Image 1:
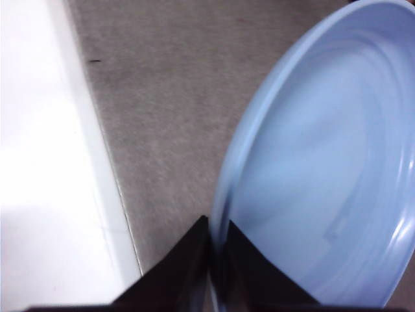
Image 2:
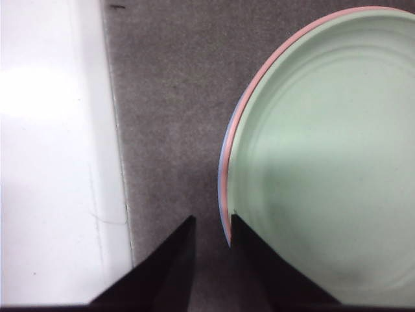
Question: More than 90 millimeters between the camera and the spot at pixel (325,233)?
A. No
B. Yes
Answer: B

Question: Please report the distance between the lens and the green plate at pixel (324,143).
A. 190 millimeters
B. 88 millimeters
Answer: A

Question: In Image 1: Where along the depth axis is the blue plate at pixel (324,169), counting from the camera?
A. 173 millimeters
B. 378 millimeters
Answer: A

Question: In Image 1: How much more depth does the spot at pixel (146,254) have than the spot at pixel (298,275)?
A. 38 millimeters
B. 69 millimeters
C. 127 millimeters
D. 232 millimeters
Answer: A

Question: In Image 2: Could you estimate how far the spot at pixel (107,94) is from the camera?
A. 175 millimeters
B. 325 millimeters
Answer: A

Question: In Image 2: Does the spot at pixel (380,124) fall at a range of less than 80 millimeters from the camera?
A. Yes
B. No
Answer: B

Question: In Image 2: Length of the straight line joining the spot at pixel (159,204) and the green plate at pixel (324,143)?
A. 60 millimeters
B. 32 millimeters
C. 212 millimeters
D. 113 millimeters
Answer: D

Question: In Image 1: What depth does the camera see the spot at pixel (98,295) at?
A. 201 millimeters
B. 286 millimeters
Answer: A

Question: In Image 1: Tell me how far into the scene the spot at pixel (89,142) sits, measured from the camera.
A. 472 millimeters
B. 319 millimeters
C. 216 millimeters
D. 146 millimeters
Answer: C

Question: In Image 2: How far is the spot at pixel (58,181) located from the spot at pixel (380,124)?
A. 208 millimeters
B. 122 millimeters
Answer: A

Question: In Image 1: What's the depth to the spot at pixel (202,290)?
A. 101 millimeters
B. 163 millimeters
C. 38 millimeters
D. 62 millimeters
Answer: A

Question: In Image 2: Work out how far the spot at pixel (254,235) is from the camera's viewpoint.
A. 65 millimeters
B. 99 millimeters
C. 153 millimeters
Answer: B

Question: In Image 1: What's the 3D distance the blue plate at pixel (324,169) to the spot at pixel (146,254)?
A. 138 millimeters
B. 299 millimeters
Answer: A

